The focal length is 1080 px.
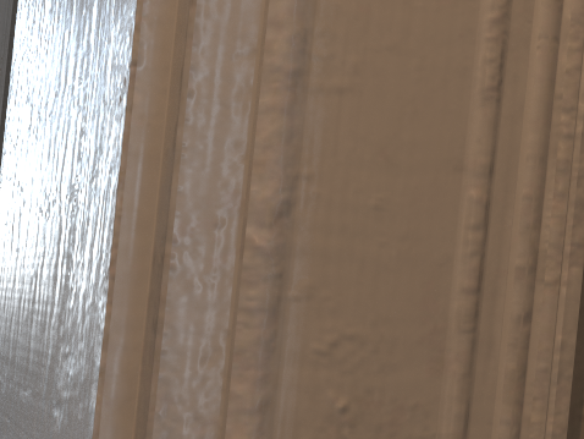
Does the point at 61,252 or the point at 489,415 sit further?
the point at 61,252

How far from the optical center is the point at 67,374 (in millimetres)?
494

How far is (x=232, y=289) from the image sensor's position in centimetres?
44

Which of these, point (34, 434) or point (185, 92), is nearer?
point (185, 92)

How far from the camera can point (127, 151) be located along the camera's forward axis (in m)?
0.45

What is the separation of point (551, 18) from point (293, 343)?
7.4 inches

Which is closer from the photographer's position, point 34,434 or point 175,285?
point 175,285

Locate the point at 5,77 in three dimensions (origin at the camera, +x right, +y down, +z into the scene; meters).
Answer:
(-1.55, -0.77, 5.88)

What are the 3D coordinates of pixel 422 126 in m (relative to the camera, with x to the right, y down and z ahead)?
(0.06, -0.04, 0.47)

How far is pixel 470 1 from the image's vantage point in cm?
48

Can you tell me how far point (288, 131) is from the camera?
17.3 inches

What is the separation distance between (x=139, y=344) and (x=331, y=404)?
8cm

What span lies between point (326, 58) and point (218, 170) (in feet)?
0.22

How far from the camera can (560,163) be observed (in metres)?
0.49

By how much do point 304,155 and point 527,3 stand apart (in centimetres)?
13

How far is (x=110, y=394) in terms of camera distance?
17.2 inches

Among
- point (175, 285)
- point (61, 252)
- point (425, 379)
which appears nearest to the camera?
point (175, 285)

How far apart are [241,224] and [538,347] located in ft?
0.49

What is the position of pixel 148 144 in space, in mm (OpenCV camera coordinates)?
(-59, -31, 448)

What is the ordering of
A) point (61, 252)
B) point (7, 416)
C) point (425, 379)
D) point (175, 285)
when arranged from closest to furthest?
point (175, 285), point (425, 379), point (61, 252), point (7, 416)

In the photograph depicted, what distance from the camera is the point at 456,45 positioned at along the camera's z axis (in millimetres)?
479

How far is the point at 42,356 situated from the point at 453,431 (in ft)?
0.72

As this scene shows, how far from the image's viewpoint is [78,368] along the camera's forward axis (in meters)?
0.47
